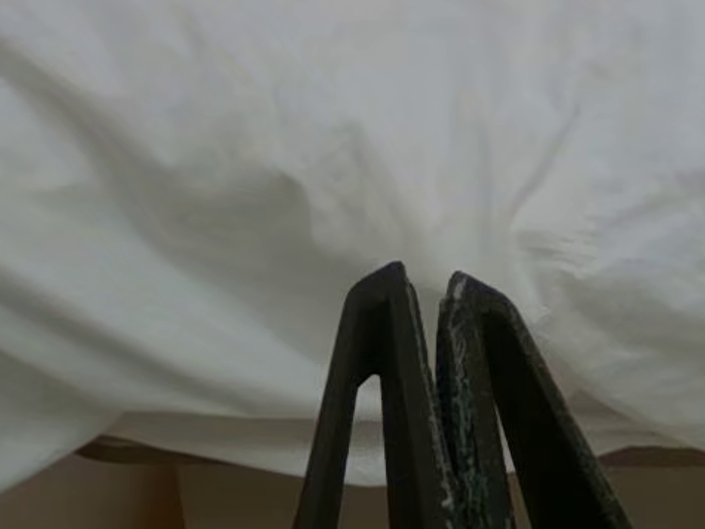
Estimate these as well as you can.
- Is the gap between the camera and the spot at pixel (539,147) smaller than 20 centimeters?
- no
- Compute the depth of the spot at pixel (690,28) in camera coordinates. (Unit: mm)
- I'd say 496 millimeters.
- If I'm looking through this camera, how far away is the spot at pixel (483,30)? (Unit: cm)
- About 50.5 centimeters from the camera.
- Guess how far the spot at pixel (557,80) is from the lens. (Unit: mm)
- It's about 495 millimeters away.
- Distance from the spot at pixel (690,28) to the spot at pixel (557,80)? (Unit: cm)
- approx 7.3 centimeters
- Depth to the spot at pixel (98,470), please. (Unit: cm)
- Estimated at 100.0 centimeters.
